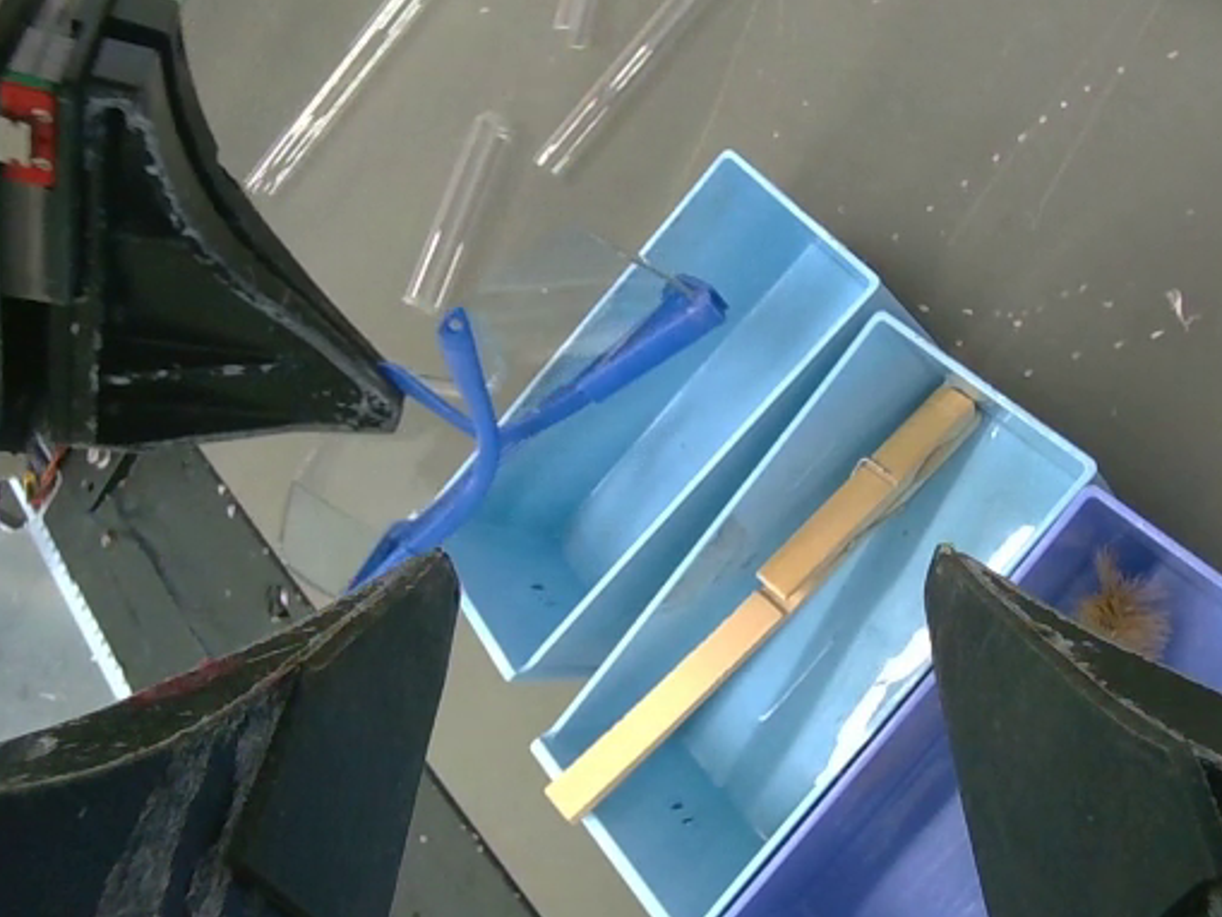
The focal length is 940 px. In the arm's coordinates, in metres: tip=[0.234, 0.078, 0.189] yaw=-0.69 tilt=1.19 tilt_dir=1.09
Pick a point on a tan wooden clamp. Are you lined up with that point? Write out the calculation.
Tan wooden clamp: at (774, 572)
Where the gripper would land if it went straight down: (951, 641)
Gap right in the image ~ -0.040 m
Gap up in the image ~ 0.019 m
Image right, in the arm's axes = (cos(yaw), sin(yaw)) = (cos(-0.69), sin(-0.69)) = (0.771, -0.637)
Image up, in the arm's axes = (-sin(yaw), cos(yaw)) = (0.637, 0.771)
Move = gap right * image right + gap up * image up = -0.040 * (0.771, -0.637) + 0.019 * (0.637, 0.771) = (-0.019, 0.040) m
New position = tip + move = (0.234, 0.078) + (-0.019, 0.040) = (0.215, 0.118) m
Distance to move = sqrt((-0.019)**2 + 0.040**2) = 0.044 m
Lined up (within 0.02 m)? 0.044 >= 0.02, so no
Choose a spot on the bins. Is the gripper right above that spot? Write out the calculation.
Bins: at (687, 572)
Where the gripper would land if it went straight down: (951, 641)
Gap right in the image ~ -0.062 m
Gap up in the image ~ 0.018 m
Image right, in the arm's axes = (cos(yaw), sin(yaw)) = (cos(-0.69), sin(-0.69)) = (0.771, -0.637)
Image up, in the arm's axes = (-sin(yaw), cos(yaw)) = (0.637, 0.771)
Move = gap right * image right + gap up * image up = -0.062 * (0.771, -0.637) + 0.018 * (0.637, 0.771) = (-0.036, 0.053) m
New position = tip + move = (0.234, 0.078) + (-0.036, 0.053) = (0.198, 0.131) m
Distance to move = sqrt((-0.036)**2 + 0.053**2) = 0.064 m
Lined up (within 0.02 m)? 0.064 >= 0.02, so no
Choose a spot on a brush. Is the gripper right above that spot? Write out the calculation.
Brush: at (1122, 586)
Where the gripper would land if it went straight down: (951, 641)
Gap right in the image ~ 0.054 m
Gap up in the image ~ 0.013 m
Image right, in the arm's axes = (cos(yaw), sin(yaw)) = (cos(-0.69), sin(-0.69)) = (0.771, -0.637)
Image up, in the arm's axes = (-sin(yaw), cos(yaw)) = (0.637, 0.771)
Move = gap right * image right + gap up * image up = 0.054 * (0.771, -0.637) + 0.013 * (0.637, 0.771) = (0.050, -0.024) m
New position = tip + move = (0.234, 0.078) + (0.050, -0.024) = (0.284, 0.054) m
Distance to move = sqrt(0.050**2 + (-0.024)**2) = 0.055 m
Lined up (within 0.02 m)? 0.055 >= 0.02, so no
